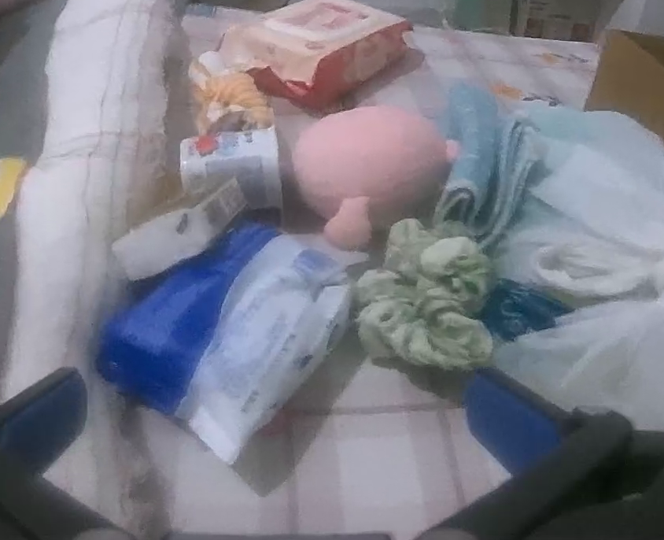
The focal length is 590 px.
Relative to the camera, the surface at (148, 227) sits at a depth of 286 mm.
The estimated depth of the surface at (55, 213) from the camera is 284 mm.
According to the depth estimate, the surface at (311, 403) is 291 mm from the camera.
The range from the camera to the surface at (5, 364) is 210 mm.
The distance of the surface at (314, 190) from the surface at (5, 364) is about 208 mm.
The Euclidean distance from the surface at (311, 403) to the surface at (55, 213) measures 165 mm.
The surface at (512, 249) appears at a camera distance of 317 mm.
